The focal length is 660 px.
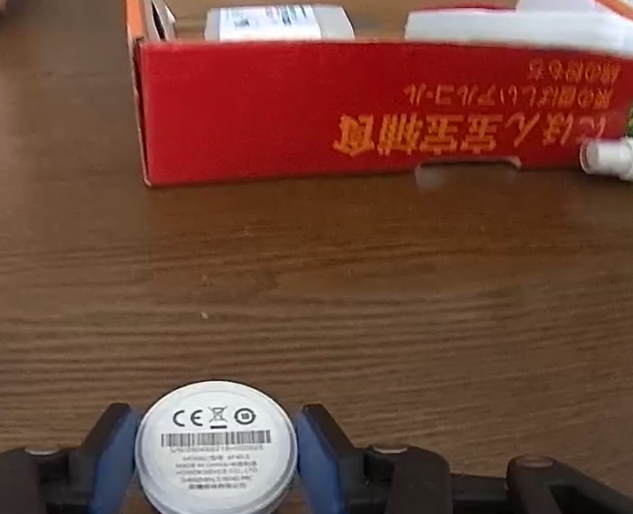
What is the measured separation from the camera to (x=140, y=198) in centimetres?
28.7

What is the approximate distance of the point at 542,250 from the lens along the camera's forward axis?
0.933ft

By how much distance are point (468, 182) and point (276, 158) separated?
98 millimetres

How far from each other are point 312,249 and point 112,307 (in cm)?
8.4

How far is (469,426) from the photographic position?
0.671 ft

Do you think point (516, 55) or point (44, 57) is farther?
point (44, 57)

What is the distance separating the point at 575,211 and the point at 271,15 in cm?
20.1

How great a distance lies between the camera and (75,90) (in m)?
0.373

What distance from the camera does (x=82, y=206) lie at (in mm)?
280

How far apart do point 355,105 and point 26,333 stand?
0.168m

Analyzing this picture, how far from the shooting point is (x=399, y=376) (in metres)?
0.219

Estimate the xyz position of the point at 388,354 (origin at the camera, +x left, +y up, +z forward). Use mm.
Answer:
(-25, -33, 227)

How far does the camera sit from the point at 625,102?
32.4 centimetres

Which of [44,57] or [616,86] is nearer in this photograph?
[616,86]

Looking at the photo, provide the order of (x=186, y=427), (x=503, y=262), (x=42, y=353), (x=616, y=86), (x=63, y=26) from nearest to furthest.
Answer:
(x=186, y=427), (x=42, y=353), (x=503, y=262), (x=616, y=86), (x=63, y=26)

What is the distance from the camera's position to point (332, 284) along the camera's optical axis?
25.3 cm

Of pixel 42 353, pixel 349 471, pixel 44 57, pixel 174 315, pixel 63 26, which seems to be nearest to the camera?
pixel 349 471

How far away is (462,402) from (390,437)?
0.030m

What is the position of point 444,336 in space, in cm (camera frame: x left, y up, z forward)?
(-4.7, -2.8, 23.6)

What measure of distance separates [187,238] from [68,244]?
49mm

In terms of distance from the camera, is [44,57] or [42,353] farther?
[44,57]

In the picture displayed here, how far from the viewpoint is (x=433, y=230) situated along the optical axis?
0.944 feet

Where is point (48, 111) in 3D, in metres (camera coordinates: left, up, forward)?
(0.151, 0.084, 0.351)
